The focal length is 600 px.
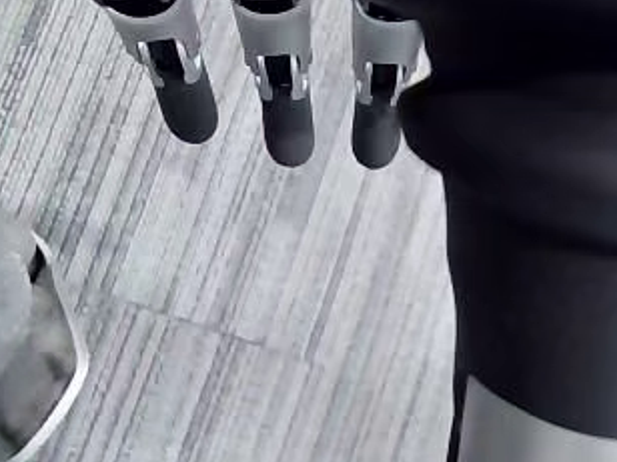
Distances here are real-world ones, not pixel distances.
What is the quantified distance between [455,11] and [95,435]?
485 millimetres

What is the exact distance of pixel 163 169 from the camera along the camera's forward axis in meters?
0.482

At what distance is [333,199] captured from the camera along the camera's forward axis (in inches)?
21.55

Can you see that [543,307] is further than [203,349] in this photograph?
No

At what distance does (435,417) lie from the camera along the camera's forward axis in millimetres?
619

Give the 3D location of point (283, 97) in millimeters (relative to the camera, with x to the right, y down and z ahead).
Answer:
(-6, -35, 164)

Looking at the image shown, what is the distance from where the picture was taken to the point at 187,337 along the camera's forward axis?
498 millimetres

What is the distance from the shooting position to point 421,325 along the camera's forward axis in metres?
0.603

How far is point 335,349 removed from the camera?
55.7cm

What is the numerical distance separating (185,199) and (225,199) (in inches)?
1.22

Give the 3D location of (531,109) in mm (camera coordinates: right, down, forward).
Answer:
(20, -11, 53)

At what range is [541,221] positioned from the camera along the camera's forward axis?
5.5cm

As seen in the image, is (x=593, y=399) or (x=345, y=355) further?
(x=345, y=355)

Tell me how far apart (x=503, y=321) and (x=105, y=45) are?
1.475 feet

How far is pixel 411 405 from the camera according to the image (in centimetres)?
60.3

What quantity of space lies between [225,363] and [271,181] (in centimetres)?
15.5

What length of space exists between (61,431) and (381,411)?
0.275 meters

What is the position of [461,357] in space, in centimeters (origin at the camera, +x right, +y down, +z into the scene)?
(1.9, 1.6, 7.5)

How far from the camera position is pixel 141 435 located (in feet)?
1.603

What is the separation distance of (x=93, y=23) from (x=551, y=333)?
45.8 centimetres

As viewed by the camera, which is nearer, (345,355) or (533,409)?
(533,409)
